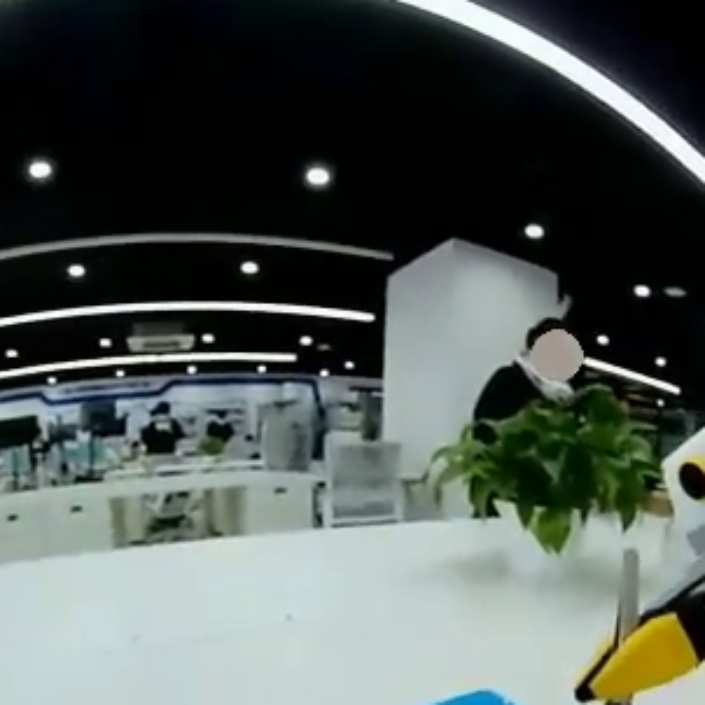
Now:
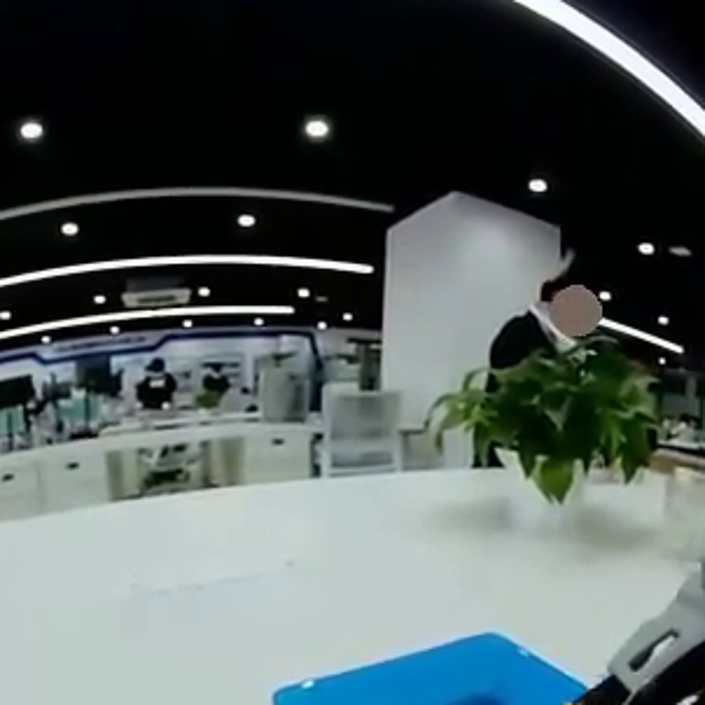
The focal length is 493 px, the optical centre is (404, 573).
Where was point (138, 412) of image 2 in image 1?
[142, 456]
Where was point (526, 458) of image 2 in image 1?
[524, 510]
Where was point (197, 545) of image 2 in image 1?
[197, 596]
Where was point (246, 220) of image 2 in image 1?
[249, 267]
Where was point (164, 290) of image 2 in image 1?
[169, 335]
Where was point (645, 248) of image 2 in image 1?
[641, 290]
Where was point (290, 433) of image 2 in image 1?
[292, 482]
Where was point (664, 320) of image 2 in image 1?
[661, 362]
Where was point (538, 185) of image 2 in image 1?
[534, 231]
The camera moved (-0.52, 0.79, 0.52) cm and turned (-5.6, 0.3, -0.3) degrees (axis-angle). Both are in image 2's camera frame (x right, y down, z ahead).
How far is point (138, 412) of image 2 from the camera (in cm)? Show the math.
Same point in image 1: (142, 456)
Lens distortion: too large to triangulate
Depth ≈ 437.5 cm
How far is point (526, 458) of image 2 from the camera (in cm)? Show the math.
Same point in image 1: (524, 510)
Lens distortion: small
Without the rotation = (524, 510) rotated by (5.6, -0.3, 0.3) degrees = (524, 461)
Disparity in y = 461 - 458 = 3 px, too small to triangulate
Depth ≈ 74.4 cm
